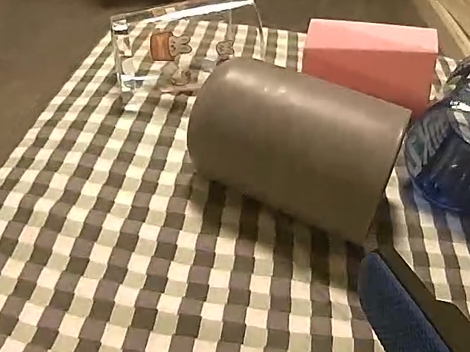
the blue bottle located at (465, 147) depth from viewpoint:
0.215 m
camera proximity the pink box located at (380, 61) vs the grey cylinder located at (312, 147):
the grey cylinder
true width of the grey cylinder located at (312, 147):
0.065 m
